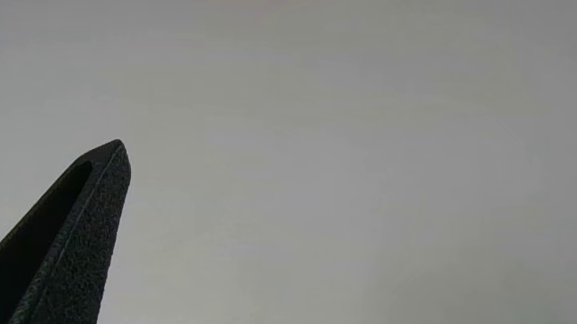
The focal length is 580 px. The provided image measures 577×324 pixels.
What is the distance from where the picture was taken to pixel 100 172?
0.347ft

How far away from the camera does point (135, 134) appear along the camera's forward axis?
34.1cm

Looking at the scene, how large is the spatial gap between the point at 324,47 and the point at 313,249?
0.550 ft

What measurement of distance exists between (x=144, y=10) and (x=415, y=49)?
0.208 meters

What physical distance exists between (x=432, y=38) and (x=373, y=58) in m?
0.046

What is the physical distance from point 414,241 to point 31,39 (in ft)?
1.056

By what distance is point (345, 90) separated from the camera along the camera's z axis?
13.87 inches

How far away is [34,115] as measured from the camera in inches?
14.32

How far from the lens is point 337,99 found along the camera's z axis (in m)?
0.346

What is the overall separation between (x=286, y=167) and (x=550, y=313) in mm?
146

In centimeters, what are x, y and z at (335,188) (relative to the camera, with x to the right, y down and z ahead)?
(2.4, 1.3, 29.4)

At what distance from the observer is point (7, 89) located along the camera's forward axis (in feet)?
1.266

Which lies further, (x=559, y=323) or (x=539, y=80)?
(x=539, y=80)

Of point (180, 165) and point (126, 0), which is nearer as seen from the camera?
point (180, 165)

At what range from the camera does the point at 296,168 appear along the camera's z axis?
30.6 centimetres

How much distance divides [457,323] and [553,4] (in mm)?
271

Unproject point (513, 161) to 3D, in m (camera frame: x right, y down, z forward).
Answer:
(0.117, 0.000, 0.295)

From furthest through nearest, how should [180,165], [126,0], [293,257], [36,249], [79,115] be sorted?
[126,0] > [79,115] > [180,165] > [293,257] > [36,249]

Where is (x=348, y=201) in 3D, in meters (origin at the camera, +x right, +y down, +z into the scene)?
(0.030, 0.020, 0.285)

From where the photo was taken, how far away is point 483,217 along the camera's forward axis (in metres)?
0.270

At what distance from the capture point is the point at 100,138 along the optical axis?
1.115 feet

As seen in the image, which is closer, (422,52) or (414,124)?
(414,124)

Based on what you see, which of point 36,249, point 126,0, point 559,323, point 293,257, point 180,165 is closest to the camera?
point 36,249
